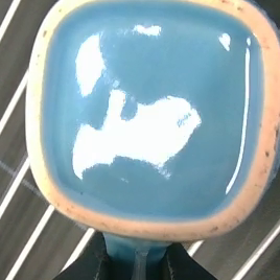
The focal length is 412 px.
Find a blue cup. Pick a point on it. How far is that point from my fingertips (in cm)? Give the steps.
Where the fingertips would meet: at (133, 238), depth: about 14.9 cm
Blue cup: at (157, 117), depth: about 9.1 cm
Ahead = object depth - fingertip depth = 9.1 - 14.9 = -5.8 cm
Right of the fingertips: about 0.6 cm
Down from the fingertips: about -3.4 cm
Distance = sqrt(ahead^2 + right^2 + down^2) = sqrt((-5.8)^2 + 0.6^2 + (-3.4)^2) = 6.7 cm
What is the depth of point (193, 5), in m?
0.09
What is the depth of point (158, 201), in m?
0.09
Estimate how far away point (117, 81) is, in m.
0.09
